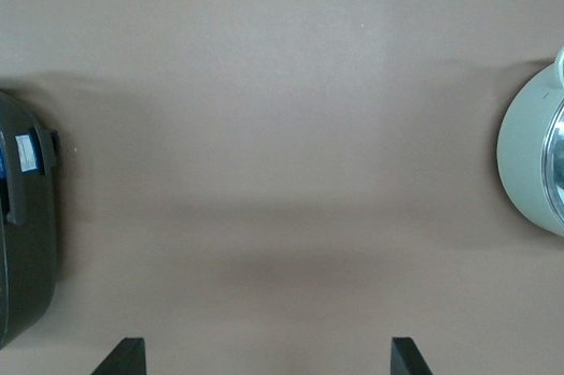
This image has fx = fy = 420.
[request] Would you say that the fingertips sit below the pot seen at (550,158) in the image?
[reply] Yes.
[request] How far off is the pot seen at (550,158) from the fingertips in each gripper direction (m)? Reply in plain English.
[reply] Approximately 0.29 metres to the right, 0.07 metres up and 0.30 metres forward.
